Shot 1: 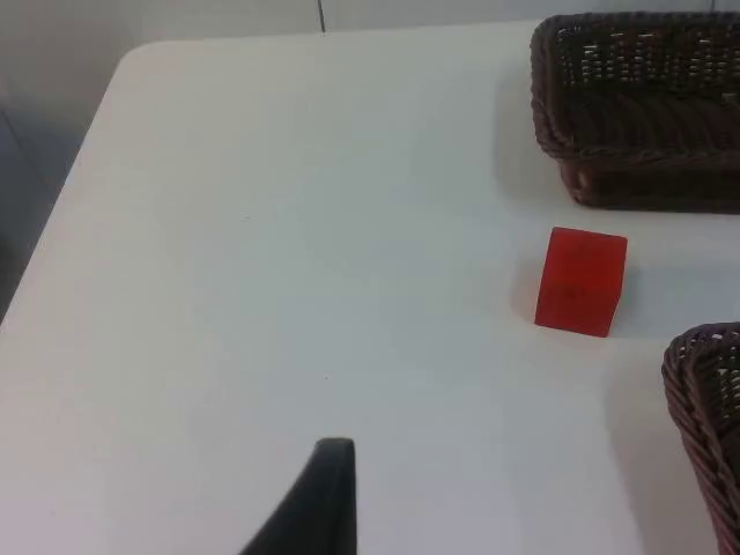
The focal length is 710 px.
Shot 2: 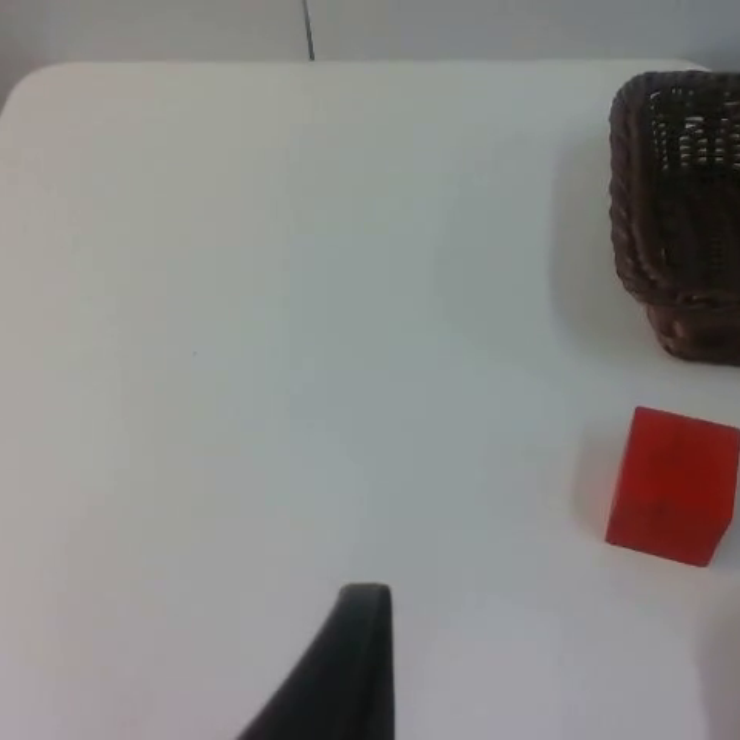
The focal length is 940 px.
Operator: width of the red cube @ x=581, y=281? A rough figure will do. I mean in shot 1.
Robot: That'd be about 49 mm.
